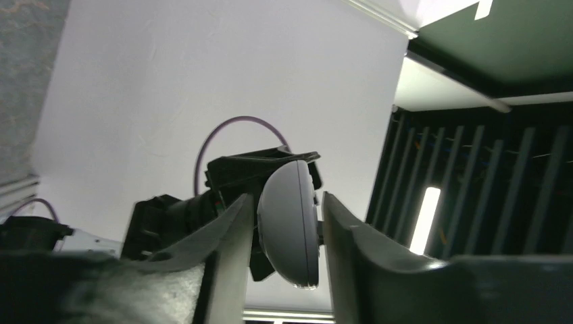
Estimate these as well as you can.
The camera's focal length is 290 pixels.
Which of the spot at column 47, row 216 and the spot at column 50, row 35 is at the greater distance from the camera?
My answer is the spot at column 47, row 216.
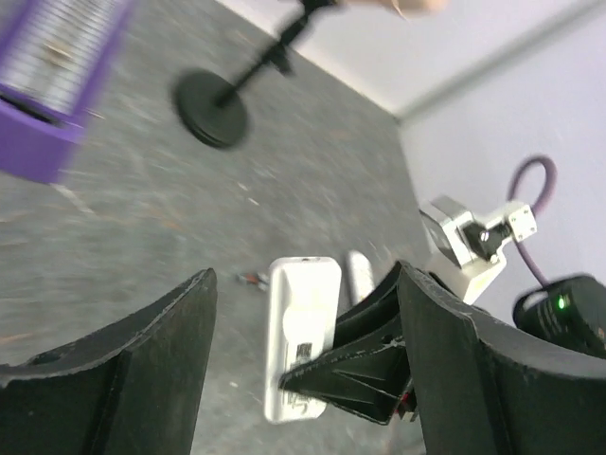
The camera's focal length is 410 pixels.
Which of the spot at column 217, row 130 and the spot at column 458, row 113 is at the greater distance from the camera?
My answer is the spot at column 458, row 113.
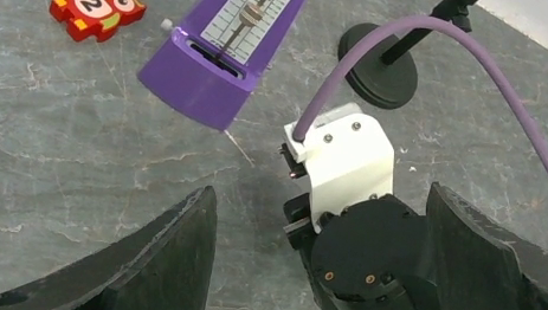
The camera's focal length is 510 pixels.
Which of the spot at column 46, row 146 and the spot at column 463, row 7 is at the greater distance from the camera?
My answer is the spot at column 463, row 7.
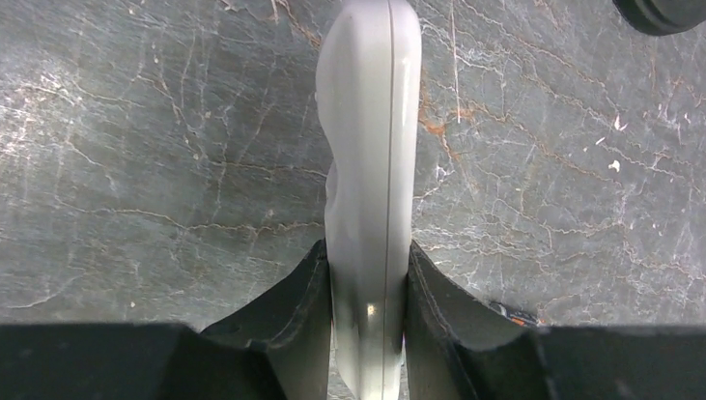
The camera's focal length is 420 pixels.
Which of the spot at column 304, row 292 and the spot at column 107, row 160 is at the greater distance from the camera?
My answer is the spot at column 107, row 160.
